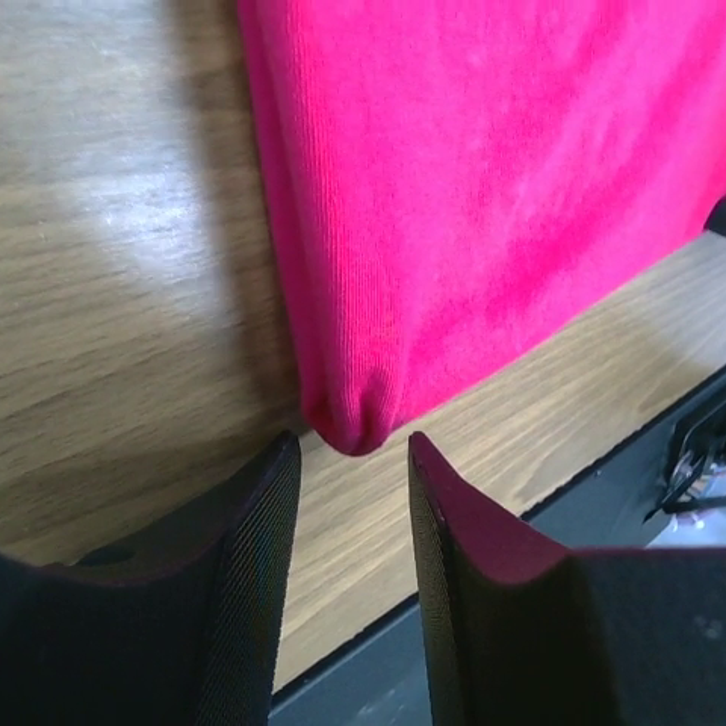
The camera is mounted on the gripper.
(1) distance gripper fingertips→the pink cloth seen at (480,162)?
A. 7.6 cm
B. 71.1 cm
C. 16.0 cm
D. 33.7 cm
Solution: A. 7.6 cm
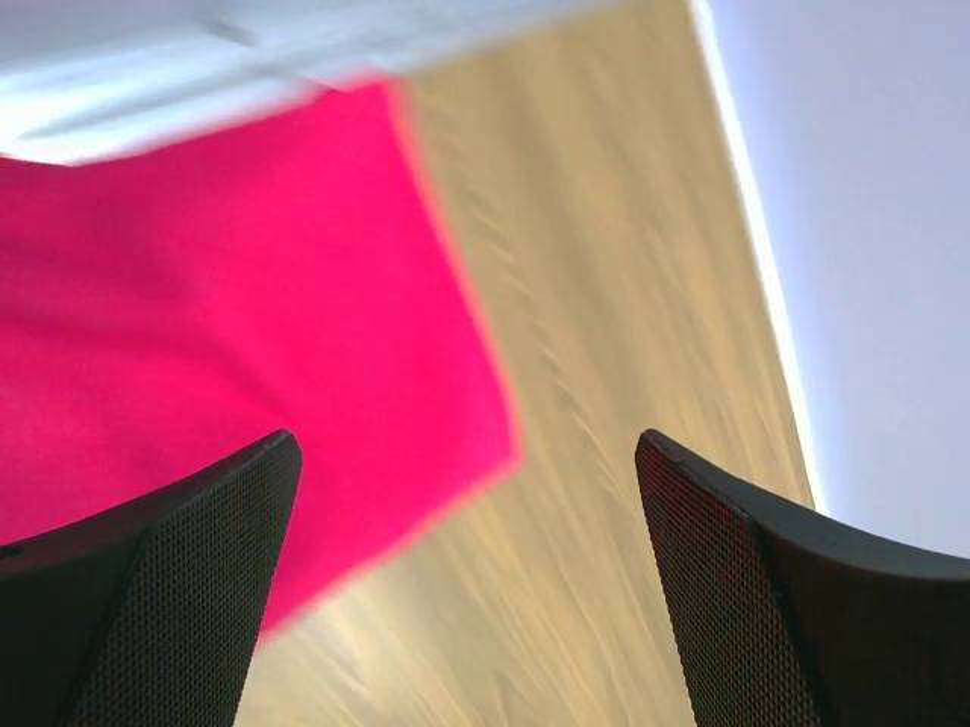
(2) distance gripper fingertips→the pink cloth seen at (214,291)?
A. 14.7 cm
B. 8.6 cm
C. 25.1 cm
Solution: A. 14.7 cm
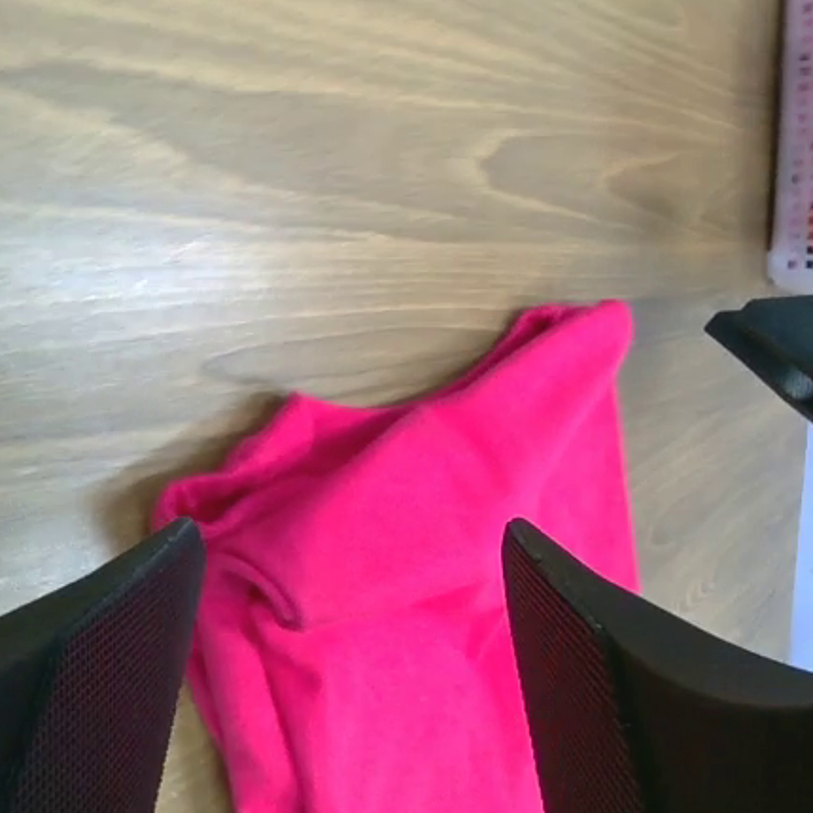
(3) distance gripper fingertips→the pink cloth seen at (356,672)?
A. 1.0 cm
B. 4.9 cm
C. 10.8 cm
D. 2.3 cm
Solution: C. 10.8 cm
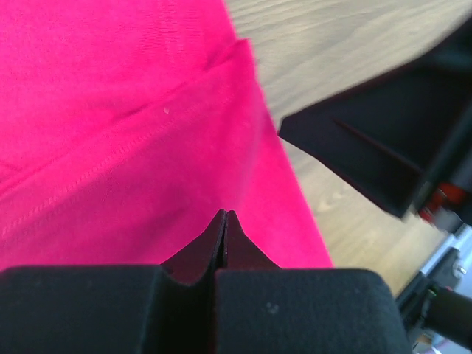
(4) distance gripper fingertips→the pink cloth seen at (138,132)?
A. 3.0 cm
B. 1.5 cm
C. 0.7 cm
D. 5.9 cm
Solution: D. 5.9 cm
